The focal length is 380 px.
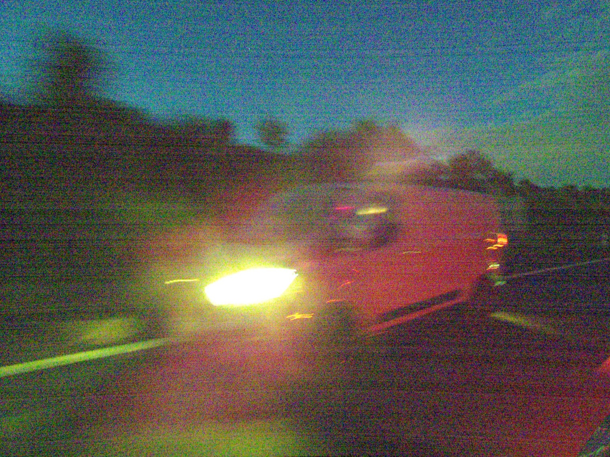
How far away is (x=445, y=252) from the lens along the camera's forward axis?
4.58 metres

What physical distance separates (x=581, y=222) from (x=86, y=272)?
50.0 metres

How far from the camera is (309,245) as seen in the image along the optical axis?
396 cm

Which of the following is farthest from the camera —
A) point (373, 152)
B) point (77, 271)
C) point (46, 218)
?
point (373, 152)

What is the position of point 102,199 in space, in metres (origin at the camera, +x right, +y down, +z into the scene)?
(-7.63, -1.05, 14.63)

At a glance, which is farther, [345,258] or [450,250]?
[450,250]

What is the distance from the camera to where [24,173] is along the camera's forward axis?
520 inches

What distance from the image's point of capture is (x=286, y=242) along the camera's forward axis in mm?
4283

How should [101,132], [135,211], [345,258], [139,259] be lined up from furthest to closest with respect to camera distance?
[101,132]
[135,211]
[139,259]
[345,258]

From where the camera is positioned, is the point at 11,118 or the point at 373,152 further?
the point at 373,152

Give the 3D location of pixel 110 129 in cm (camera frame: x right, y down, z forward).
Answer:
(-769, -378, 1529)

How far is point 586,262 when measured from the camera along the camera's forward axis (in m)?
15.3

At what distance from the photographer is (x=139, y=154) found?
1540cm

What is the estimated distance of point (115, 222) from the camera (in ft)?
43.0

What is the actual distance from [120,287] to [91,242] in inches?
154

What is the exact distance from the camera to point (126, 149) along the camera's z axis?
1603 cm

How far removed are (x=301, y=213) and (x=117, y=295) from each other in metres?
5.08

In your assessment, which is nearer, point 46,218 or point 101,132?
point 46,218

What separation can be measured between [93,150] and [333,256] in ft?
46.7

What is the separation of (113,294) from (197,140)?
12645 millimetres

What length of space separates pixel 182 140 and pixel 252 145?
52.8 feet

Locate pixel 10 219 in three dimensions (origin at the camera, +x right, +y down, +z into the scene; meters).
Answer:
(-8.65, -0.26, 11.50)

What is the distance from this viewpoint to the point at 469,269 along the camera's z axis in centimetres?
499
